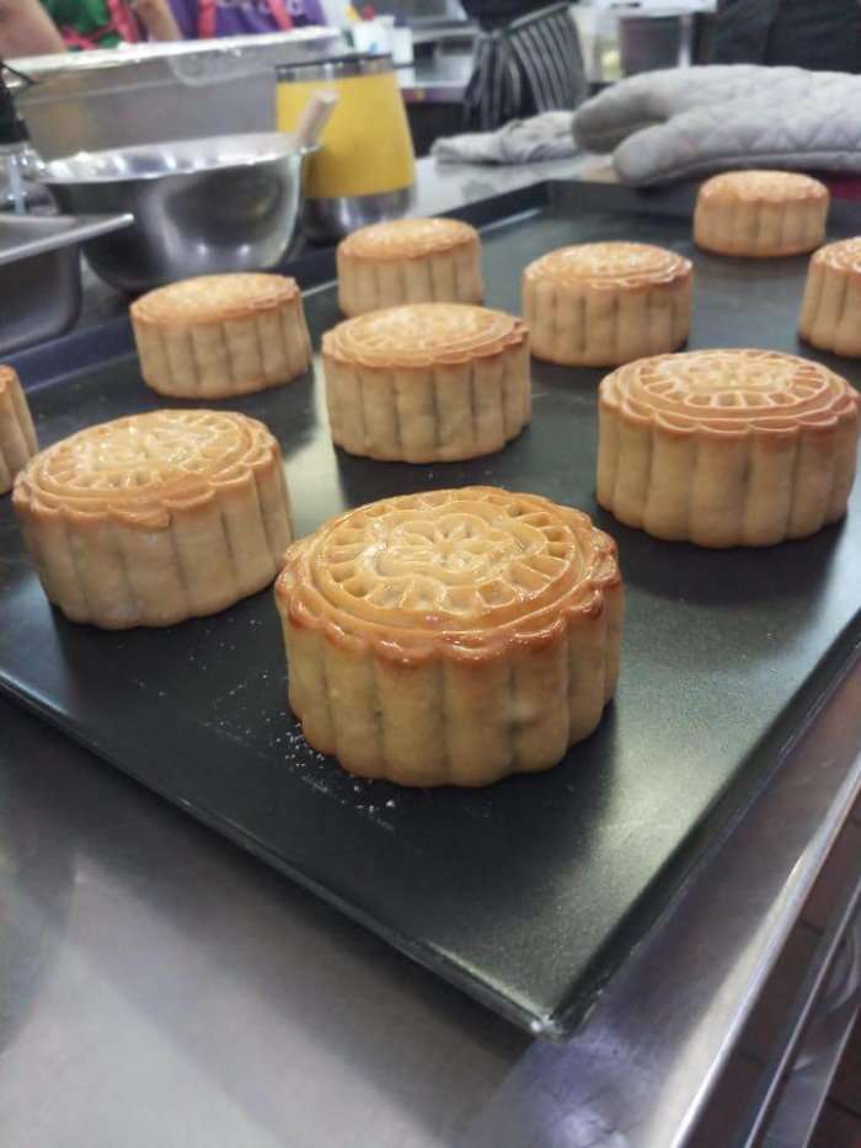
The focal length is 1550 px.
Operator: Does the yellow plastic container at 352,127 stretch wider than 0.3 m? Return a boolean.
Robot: false
